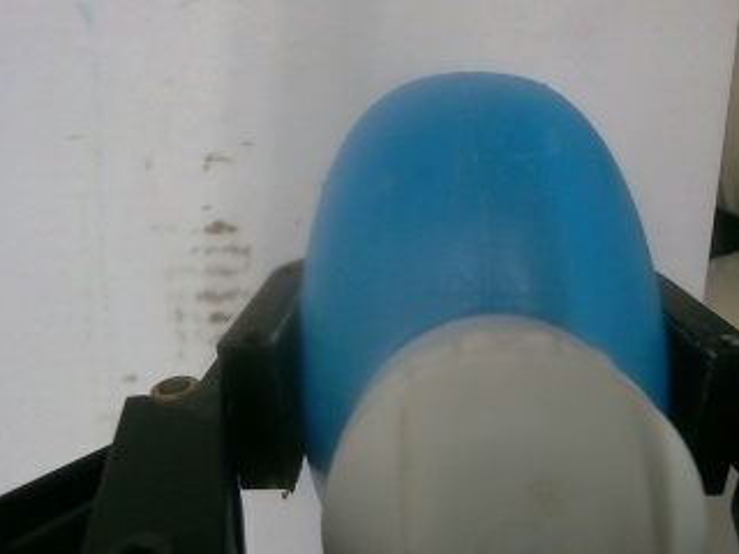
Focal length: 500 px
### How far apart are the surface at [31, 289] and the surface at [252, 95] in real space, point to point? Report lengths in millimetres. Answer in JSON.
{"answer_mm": 155}

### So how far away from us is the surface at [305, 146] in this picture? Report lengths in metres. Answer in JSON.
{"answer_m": 0.245}

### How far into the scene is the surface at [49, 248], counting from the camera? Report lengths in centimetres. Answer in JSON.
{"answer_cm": 27.1}

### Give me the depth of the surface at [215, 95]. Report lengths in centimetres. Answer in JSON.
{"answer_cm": 24.7}

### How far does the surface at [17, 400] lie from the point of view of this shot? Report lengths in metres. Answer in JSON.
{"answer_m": 0.286}

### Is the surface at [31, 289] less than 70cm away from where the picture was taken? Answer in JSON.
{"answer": true}

